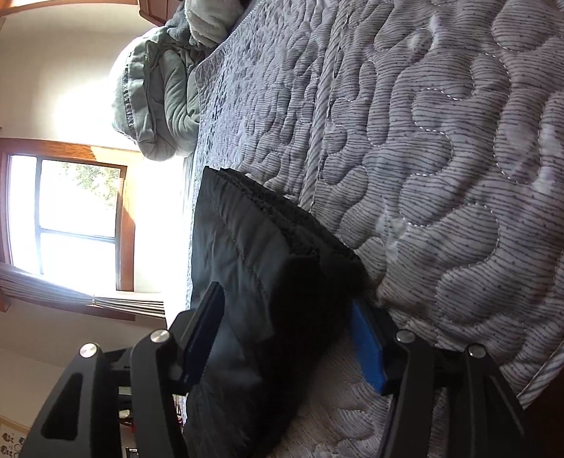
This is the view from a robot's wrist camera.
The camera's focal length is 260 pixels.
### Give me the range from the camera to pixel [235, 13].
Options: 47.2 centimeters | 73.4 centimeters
47.2 centimeters

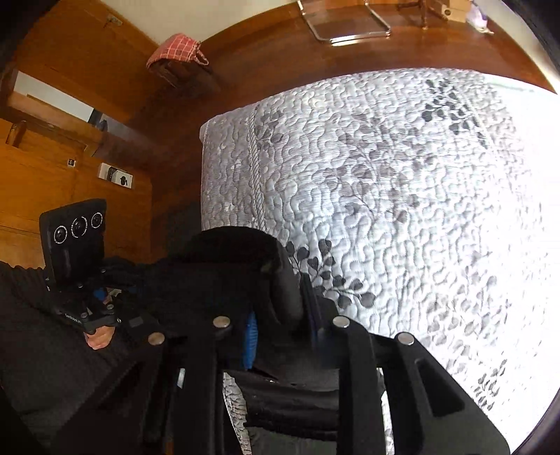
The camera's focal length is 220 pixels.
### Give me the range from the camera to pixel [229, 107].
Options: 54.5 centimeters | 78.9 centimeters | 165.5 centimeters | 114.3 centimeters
114.3 centimeters

